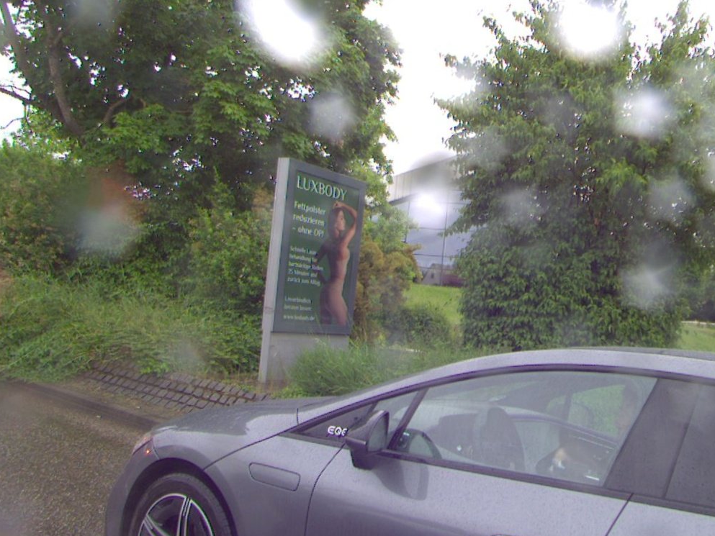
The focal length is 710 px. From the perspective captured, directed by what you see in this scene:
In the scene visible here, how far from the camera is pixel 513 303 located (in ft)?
24.0

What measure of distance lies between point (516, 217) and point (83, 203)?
7.60 m

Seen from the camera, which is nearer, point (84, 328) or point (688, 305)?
point (688, 305)

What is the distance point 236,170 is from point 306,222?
3659mm

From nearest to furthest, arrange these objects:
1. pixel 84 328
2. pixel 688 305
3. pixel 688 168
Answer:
pixel 688 168 < pixel 688 305 < pixel 84 328

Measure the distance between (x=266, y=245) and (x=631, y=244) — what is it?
16.8 ft

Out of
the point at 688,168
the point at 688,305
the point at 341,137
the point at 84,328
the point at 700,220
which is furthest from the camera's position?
the point at 341,137

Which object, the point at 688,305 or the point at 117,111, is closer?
the point at 688,305

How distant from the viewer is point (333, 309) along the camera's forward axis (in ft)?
29.8

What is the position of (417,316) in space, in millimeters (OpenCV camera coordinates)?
(2147, 1635, 24975)

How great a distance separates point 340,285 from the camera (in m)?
9.18

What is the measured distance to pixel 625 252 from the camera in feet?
23.6

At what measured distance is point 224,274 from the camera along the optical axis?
9884 mm

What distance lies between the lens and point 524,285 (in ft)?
23.7

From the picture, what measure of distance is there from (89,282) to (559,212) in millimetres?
7626

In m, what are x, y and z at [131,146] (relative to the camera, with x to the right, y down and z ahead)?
(-3.17, -1.65, 10.85)

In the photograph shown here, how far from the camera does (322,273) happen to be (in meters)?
8.91

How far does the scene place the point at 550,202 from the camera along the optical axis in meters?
7.89

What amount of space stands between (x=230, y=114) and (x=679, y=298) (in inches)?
252

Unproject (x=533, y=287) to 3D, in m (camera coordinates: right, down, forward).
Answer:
(1.84, 0.19, 7.25)

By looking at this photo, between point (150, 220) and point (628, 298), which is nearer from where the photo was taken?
point (628, 298)

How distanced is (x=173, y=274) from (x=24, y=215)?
2932 millimetres

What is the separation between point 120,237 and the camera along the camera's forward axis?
1121cm
